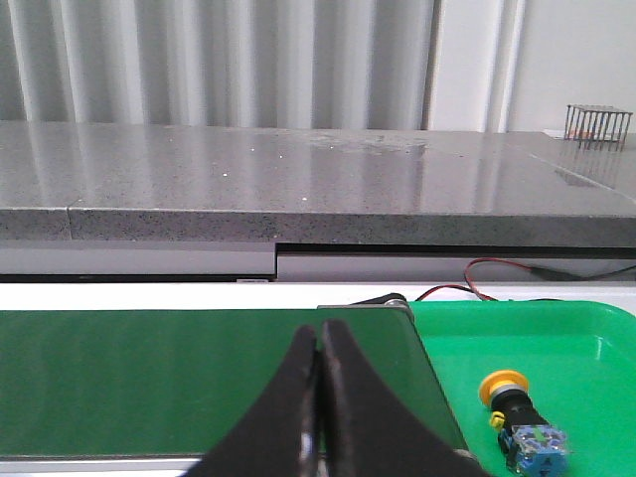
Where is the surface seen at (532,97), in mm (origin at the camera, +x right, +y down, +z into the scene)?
(504, -299, 1144)

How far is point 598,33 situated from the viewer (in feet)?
3.584

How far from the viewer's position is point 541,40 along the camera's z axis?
1.098 meters

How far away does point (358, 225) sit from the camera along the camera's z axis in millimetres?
566

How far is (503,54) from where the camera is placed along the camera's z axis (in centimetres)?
111.2

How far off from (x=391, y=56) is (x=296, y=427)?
115.6 centimetres

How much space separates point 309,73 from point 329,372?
1.125 m

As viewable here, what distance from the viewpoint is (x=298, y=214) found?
56.0 cm

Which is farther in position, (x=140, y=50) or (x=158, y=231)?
(x=140, y=50)

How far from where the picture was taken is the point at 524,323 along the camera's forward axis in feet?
1.594

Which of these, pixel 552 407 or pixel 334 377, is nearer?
pixel 334 377

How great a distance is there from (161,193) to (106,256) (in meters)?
0.101

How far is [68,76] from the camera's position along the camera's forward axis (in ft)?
3.750

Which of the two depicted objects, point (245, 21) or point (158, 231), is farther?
point (245, 21)

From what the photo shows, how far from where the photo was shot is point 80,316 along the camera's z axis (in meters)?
0.382

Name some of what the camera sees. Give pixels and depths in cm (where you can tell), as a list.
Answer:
- green belt (180, 382): 31.6 cm
- bright green tray (576, 343): 48.3 cm
- small wire cage (598, 125)
- button (522, 418): 34.4 cm

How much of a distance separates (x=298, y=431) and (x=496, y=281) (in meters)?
0.584

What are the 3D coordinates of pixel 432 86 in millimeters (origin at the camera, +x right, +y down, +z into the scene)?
(275, -327, 1146)
